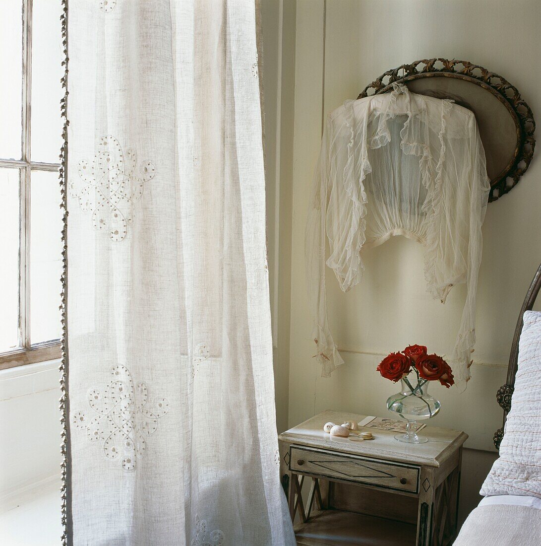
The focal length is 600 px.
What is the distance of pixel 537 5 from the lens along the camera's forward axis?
2.15 m

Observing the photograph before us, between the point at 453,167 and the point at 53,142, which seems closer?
the point at 53,142

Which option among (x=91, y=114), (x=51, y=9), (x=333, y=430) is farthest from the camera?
(x=333, y=430)

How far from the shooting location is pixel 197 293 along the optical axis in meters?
1.68

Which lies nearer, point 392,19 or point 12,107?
point 12,107

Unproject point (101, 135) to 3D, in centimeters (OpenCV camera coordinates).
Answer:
(-38, -31, 134)

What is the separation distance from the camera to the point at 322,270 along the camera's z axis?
2363mm

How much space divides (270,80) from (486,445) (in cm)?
162

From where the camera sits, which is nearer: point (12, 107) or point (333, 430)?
point (12, 107)

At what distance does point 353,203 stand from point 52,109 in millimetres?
1077

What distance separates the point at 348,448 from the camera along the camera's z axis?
199 cm

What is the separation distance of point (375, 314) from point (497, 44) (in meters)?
1.11

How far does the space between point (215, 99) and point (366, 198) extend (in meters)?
0.75

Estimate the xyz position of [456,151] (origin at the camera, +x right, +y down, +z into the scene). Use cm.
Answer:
(66, -43, 215)

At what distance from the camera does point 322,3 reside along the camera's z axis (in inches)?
98.5

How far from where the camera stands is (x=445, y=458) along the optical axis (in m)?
1.93

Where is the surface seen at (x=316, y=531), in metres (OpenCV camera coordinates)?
(0.16, 0.92, 2.15)

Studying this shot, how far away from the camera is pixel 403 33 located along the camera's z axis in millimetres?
2367

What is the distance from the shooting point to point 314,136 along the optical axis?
253 cm

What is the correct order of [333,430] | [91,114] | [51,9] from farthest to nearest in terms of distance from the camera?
[333,430] → [51,9] → [91,114]

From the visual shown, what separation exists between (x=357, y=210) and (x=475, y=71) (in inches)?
27.0

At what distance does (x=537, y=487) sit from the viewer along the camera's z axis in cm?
146

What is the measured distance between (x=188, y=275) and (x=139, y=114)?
1.44ft
